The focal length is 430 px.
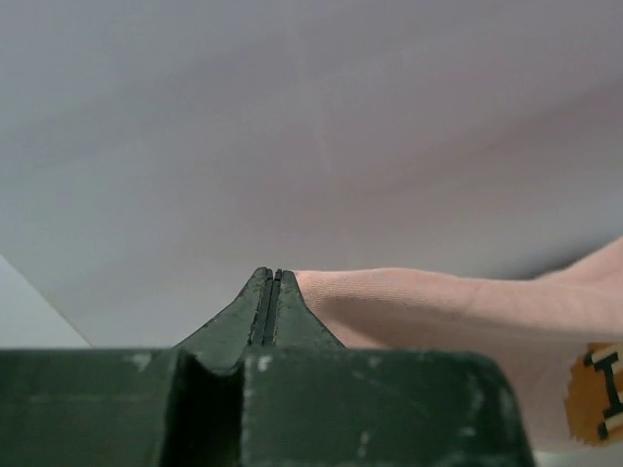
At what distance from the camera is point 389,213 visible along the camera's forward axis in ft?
1.94

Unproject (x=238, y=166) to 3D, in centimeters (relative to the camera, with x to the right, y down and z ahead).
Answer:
(-8.3, -7.7, 48.2)

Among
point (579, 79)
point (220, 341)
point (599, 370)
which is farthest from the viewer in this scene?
point (579, 79)

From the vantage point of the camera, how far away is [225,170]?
1.575 ft

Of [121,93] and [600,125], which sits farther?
[600,125]

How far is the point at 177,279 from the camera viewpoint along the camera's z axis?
0.54m

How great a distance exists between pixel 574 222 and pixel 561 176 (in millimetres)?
117

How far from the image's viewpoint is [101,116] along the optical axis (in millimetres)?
406

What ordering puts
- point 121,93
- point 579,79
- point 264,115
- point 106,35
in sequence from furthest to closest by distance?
1. point 579,79
2. point 264,115
3. point 121,93
4. point 106,35

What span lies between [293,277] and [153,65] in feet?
1.14

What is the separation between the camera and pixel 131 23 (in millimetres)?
371

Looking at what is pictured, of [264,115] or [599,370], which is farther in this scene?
[264,115]

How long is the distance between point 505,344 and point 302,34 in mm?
357

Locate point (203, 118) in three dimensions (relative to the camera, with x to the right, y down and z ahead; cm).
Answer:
(-11.3, -12.0, 43.9)

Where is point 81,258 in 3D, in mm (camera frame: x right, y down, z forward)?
(-269, 29, 483)

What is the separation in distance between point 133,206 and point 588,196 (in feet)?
2.21

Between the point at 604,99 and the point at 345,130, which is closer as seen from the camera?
the point at 345,130

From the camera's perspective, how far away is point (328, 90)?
46.4cm

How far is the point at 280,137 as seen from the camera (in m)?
0.48

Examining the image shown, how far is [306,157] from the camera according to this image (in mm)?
502

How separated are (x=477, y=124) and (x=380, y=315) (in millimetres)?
457

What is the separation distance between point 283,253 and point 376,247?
139mm

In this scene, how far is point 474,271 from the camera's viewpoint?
2.350 feet
